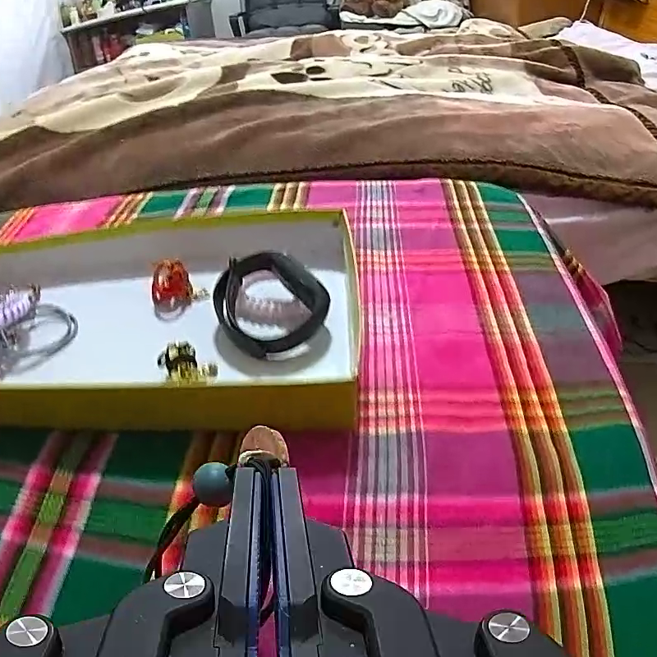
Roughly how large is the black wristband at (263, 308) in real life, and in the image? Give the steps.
True size ≈ 5.6 cm
Endpoints: (234, 344), (300, 264)
Apparent size = √((300 - 234)² + (344 - 264)²) = 104 px
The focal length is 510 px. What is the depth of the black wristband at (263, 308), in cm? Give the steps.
Distance from the camera = focal length × true size / apparent size = 510 × 5.6 / 104 = 27.5 cm
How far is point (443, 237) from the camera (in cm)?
32.9
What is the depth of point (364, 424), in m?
0.222
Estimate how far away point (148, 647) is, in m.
0.063
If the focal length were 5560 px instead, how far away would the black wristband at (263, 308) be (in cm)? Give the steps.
Distance from the camera = focal length × true size / apparent size = 5560 × 5.6 / 104 = 299.4 cm
